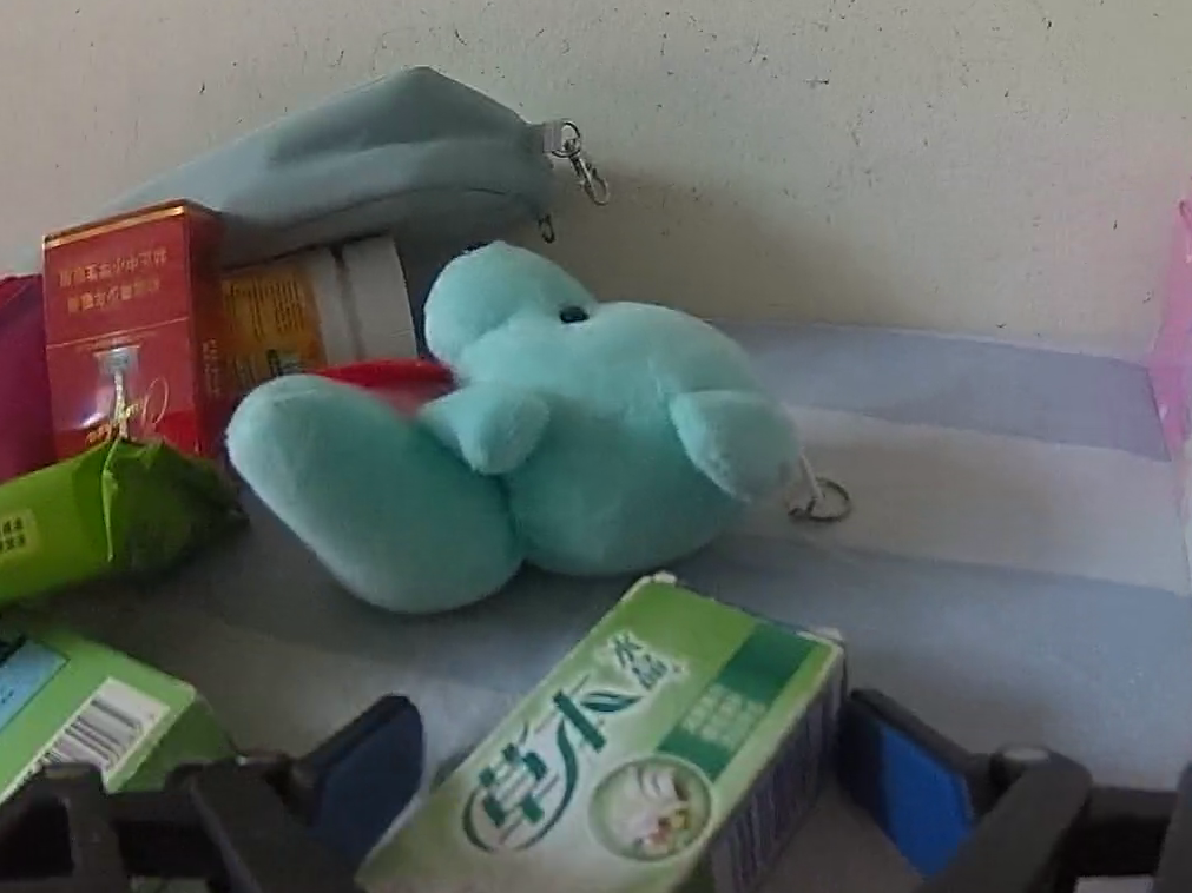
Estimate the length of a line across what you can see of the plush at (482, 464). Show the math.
Physical size ≈ 8.7 cm
Opposite edges: (326, 566), (703, 322)
Size in pixels = √((703 − 326)² + (566 − 322)²) = 449 px
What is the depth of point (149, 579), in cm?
21.4
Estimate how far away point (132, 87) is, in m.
0.311
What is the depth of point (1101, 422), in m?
0.238
